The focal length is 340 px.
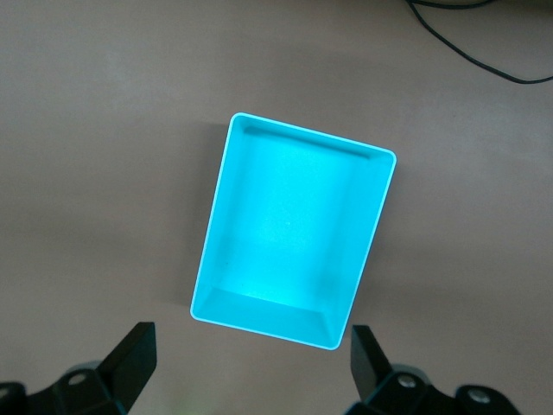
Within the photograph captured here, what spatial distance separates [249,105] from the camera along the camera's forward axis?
556mm

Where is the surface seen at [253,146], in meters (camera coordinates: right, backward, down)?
(-0.042, -0.567, -0.106)

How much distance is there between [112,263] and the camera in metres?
0.606

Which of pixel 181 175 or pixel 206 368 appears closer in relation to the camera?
pixel 181 175

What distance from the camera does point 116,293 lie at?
24.27 inches

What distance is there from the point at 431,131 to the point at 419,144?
2.9cm

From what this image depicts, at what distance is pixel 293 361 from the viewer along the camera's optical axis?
2.102ft

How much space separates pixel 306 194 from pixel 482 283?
1.201ft

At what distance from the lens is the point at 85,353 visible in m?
0.639

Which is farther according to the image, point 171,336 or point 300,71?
point 171,336

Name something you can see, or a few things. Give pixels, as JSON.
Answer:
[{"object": "cable", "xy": [465, 54]}]

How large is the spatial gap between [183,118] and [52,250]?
0.342m

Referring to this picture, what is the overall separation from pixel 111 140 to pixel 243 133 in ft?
0.741

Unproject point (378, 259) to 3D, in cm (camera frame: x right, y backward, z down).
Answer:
(18.0, -60.4, 9.2)

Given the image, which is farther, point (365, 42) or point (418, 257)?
point (418, 257)

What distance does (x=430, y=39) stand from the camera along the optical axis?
53.7 cm

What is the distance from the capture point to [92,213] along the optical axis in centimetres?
59.0

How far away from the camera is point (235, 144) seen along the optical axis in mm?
515
